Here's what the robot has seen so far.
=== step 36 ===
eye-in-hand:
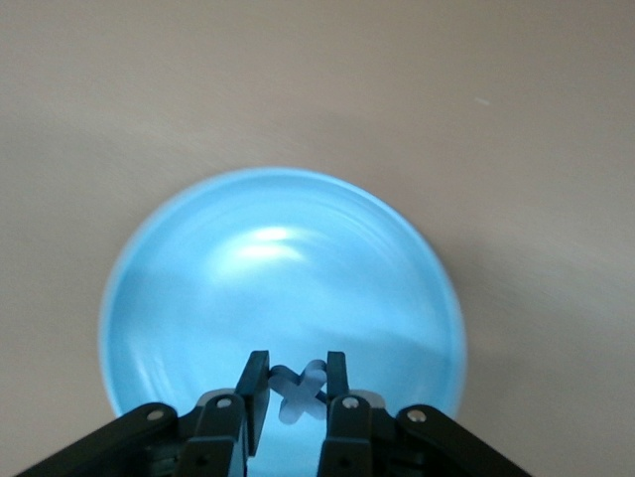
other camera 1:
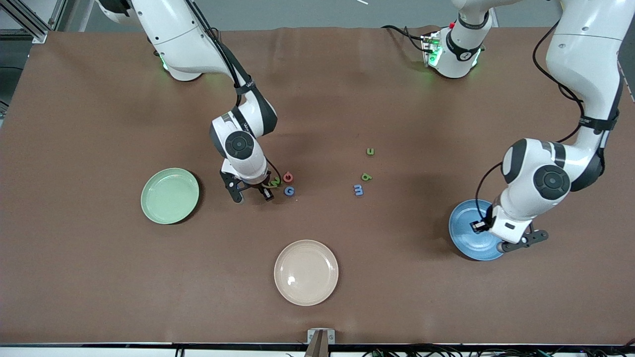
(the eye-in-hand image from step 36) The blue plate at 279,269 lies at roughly 22.8 cm from the camera.
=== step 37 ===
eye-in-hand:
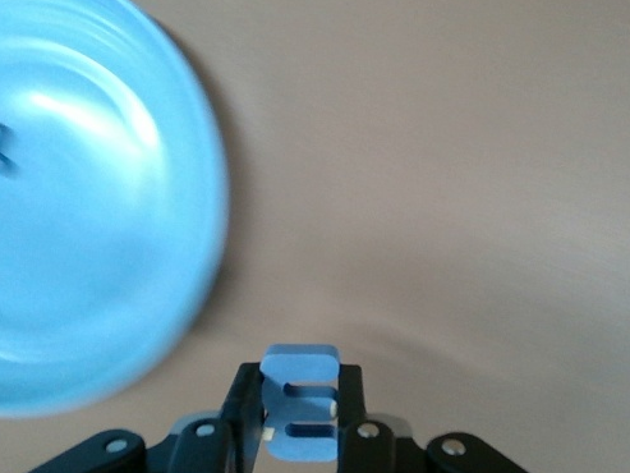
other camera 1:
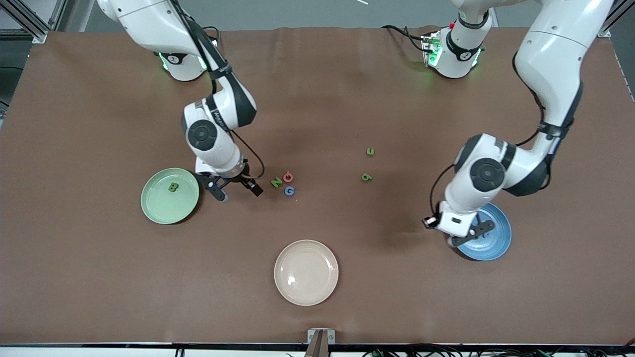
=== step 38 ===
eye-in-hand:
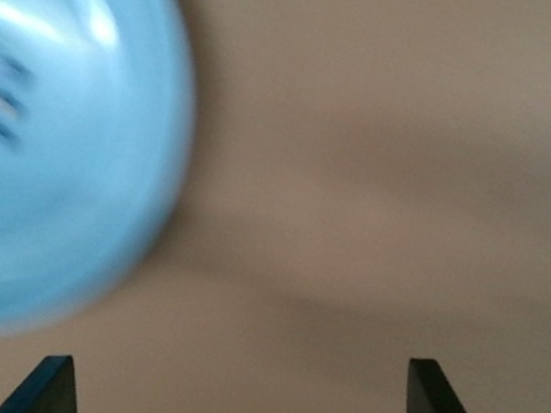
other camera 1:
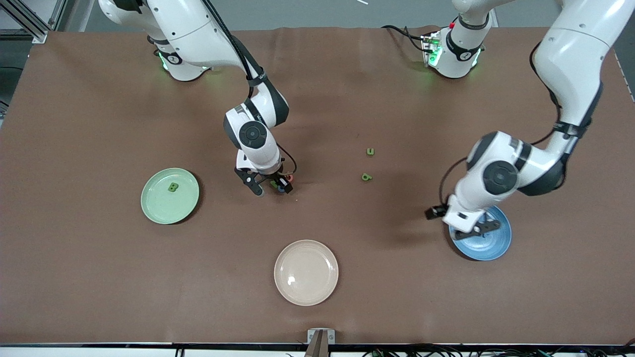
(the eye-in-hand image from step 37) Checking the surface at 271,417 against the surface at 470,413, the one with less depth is the surface at 271,417.
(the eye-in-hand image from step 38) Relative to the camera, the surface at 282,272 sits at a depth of 24.4 cm.
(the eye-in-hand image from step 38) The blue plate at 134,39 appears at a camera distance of 21.3 cm.
